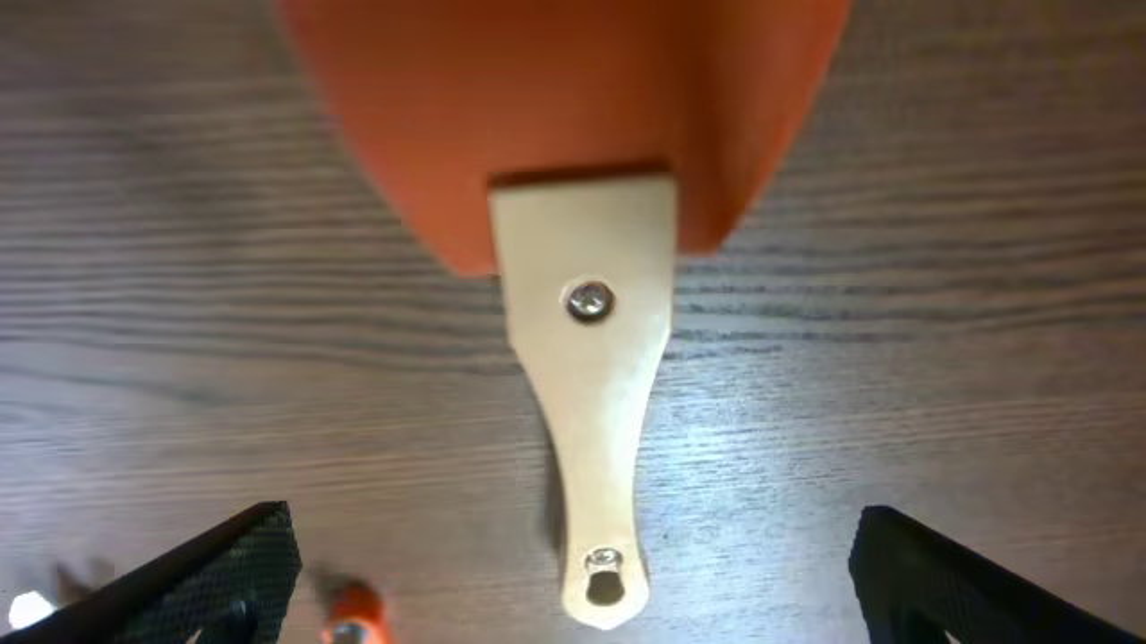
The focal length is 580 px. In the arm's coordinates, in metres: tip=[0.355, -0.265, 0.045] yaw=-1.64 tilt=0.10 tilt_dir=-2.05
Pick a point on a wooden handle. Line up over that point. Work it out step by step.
Wooden handle: pixel (582, 231)
Where the gripper would land: (552, 401)
Gap right in the picture ≈ 0.005 m
Gap up in the picture ≈ 0.038 m
Picture right, in the arm's axes = (cos(yaw), sin(yaw)) = (cos(-1.64), sin(-1.64)) = (-0.069, -0.998)
Picture up, in the arm's axes = (-sin(yaw), cos(yaw)) = (0.998, -0.069)
Move = gap right × picture right + gap up × picture up = 0.005 × (-0.069, -0.998) + 0.038 × (0.998, -0.069) = (0.038, -0.008) m
Target = tip + move = (0.355, -0.265) + (0.038, -0.008) = (0.393, -0.273) m
Distance to move = √(0.038² + (-0.008)²) = 0.039 m
Lined up to begin with (within 0.02 m)? 0.039 ≥ 0.02, so no
